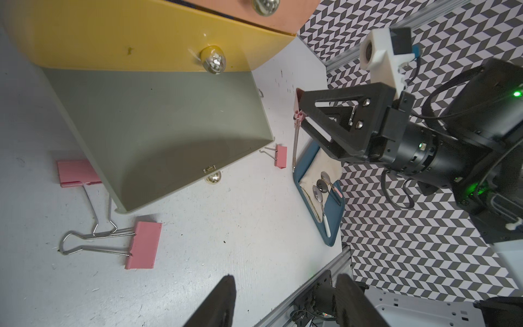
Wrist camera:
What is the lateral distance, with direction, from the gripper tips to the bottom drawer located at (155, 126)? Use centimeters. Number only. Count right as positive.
-14.5
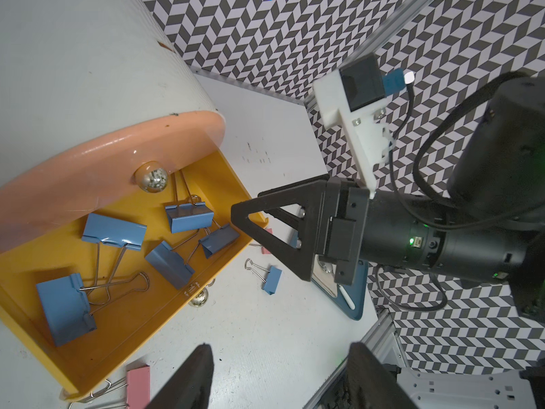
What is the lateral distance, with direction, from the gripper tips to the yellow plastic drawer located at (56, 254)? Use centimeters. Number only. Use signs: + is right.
-19.5
